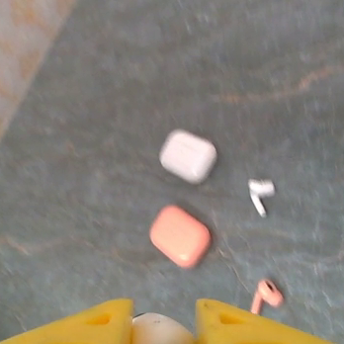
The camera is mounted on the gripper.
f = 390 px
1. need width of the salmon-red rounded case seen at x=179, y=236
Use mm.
~61 millimetres
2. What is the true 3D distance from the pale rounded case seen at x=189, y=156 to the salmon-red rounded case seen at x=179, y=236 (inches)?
~3.2 inches
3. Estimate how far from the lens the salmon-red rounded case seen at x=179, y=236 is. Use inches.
~14.4 inches
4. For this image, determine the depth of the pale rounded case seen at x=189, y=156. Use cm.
~38.9 centimetres
